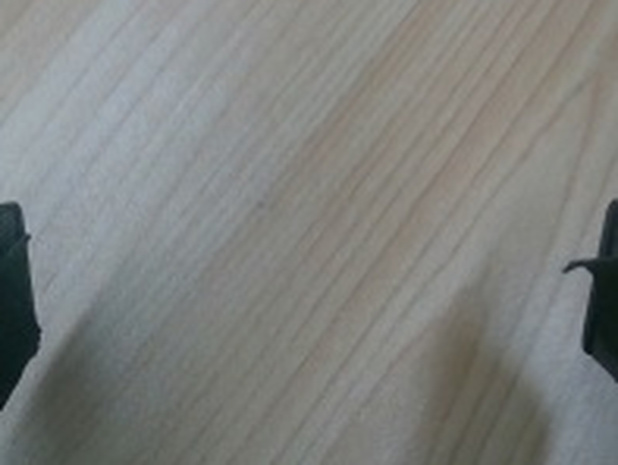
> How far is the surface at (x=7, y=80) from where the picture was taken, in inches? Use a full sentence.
The surface at (x=7, y=80) appears at a camera distance of 4.9 inches.
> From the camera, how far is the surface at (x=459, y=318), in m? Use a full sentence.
From the viewpoint of this photo, the surface at (x=459, y=318) is 0.116 metres away.
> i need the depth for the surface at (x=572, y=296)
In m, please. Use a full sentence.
The surface at (x=572, y=296) lies at roughly 0.120 metres from the camera.
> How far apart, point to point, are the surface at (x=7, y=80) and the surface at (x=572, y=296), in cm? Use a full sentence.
The actual distance between the surface at (x=7, y=80) and the surface at (x=572, y=296) is close to 10.9 centimetres.
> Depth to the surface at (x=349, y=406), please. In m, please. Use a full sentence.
The camera sees the surface at (x=349, y=406) at a depth of 0.107 metres.
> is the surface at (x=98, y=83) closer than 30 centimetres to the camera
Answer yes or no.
Yes
